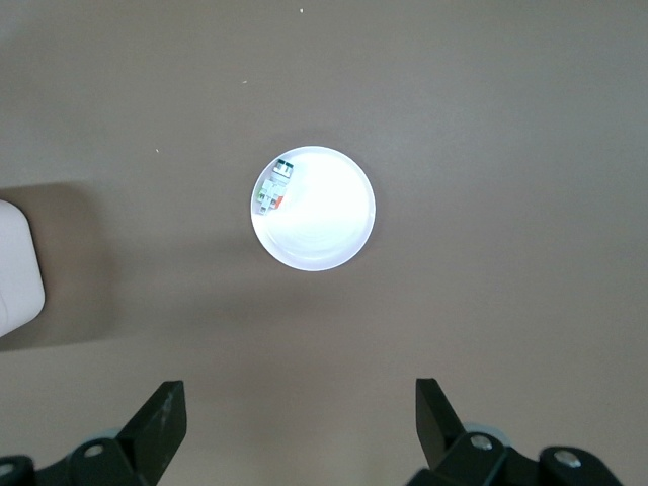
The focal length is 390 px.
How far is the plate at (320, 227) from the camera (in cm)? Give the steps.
True size ≈ 18.5 cm
Edges: (313, 146), (313, 270)
Size in the image = 270 - 146 = 124 px
Depth = focal length * true size / size in the image = 390 * 18.5 / 124 = 58.2 cm
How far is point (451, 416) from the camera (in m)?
0.119
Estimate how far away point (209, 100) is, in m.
0.576
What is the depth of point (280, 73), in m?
0.568
